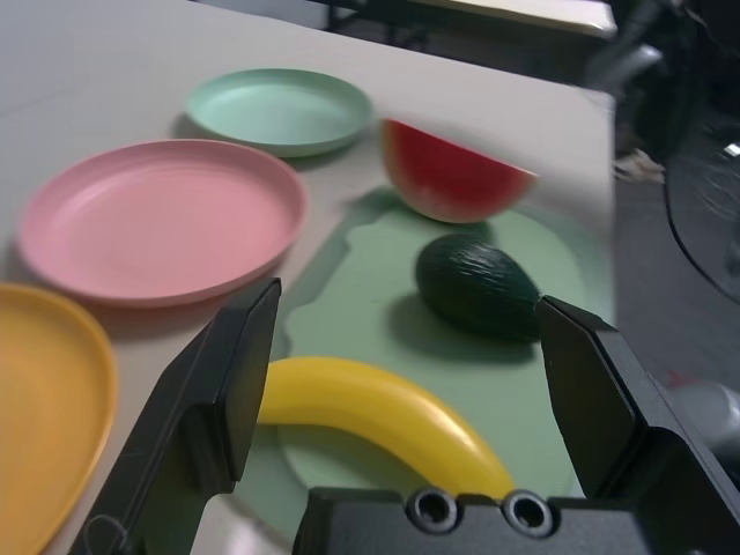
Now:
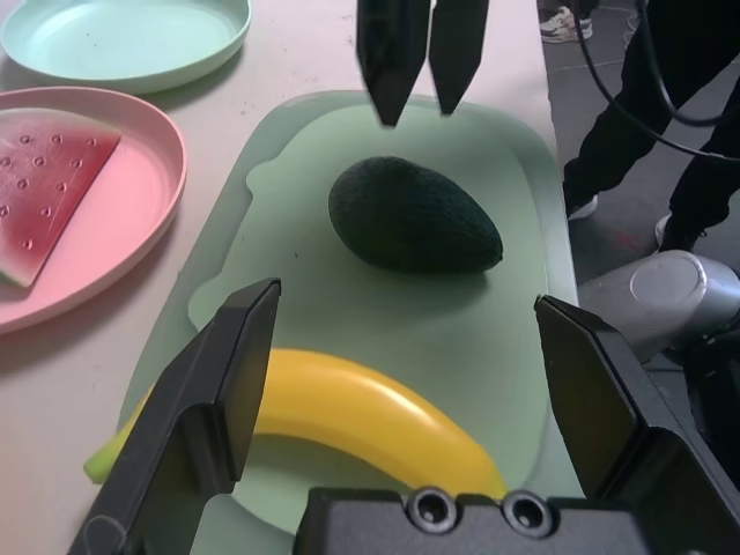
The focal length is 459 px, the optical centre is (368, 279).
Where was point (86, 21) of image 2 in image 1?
[245, 98]
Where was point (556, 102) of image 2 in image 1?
[623, 233]
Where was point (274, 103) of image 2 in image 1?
[378, 182]
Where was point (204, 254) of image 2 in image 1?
[302, 285]
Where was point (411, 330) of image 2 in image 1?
[463, 381]
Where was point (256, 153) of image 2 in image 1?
[357, 217]
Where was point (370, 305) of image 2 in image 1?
[432, 354]
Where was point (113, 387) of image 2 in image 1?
hidden
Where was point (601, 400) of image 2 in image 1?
on the gripper
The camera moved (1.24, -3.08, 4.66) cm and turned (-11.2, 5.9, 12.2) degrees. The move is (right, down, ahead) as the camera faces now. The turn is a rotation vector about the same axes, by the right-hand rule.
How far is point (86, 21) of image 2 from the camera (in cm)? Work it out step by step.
Same point in image 1: (245, 98)
Lens distortion: small
With the camera's turn undone = (245, 98) rotated by (11.2, -5.9, -12.2) degrees = (126, 16)
Shift in x = 126 - 86 = 40 px
Pixels from centre = 126 - 368 = -242 px
Depth = (focal length * move right - pixels from centre * move ahead) / shift = (459 * 1.24 - (-242) * 4.66) / 40 = (569.16 - (-1127.72)) / 40 = 1696.88 / 40 = 42.4 cm
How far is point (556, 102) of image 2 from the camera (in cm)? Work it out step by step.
Same point in image 1: (623, 233)
Lens distortion: small
With the camera's turn undone = (623, 233) rotated by (11.2, -5.9, -12.2) degrees = (551, 96)
Shift in y = 96 - 102 = -6 px, too small to triangulate
Depth by eye: about 174.9 cm
